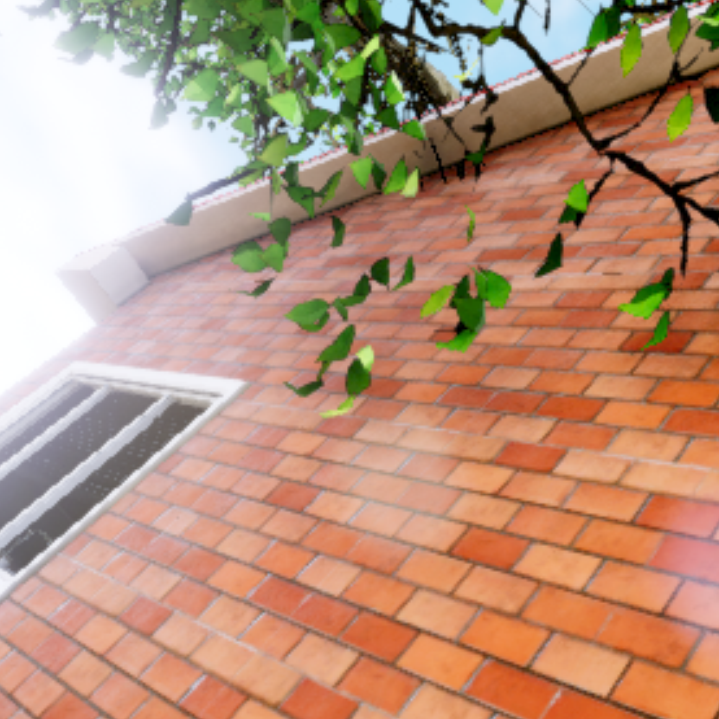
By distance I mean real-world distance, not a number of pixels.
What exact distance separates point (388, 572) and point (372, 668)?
1.20ft

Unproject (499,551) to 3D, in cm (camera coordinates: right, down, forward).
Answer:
(39, 54, 228)

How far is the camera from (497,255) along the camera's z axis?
4.06 metres

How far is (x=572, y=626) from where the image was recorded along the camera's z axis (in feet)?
6.24

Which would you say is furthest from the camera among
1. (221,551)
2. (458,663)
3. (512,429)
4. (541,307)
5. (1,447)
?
(1,447)

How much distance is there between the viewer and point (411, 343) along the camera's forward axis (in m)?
3.71

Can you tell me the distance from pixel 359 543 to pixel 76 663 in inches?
41.3

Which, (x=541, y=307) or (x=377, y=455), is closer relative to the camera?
(x=377, y=455)

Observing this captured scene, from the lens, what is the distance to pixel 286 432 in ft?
11.7

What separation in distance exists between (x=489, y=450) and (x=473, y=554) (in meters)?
0.49

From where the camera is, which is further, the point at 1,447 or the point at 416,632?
the point at 1,447

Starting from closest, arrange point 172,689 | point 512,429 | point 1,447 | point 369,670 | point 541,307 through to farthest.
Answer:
point 369,670
point 172,689
point 512,429
point 541,307
point 1,447

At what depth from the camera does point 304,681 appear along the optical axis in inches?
88.2

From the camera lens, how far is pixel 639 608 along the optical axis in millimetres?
1839

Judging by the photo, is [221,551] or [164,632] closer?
[164,632]

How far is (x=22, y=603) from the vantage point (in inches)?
136

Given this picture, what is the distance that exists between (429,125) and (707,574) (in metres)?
4.15

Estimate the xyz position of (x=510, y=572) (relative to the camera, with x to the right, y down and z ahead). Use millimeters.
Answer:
(404, 579, 2184)

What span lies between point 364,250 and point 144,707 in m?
3.08

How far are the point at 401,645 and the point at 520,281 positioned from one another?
6.52ft

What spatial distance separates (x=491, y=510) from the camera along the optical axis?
8.06ft

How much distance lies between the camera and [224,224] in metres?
6.30

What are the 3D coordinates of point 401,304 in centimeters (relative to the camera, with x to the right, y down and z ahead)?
(22, -24, 412)
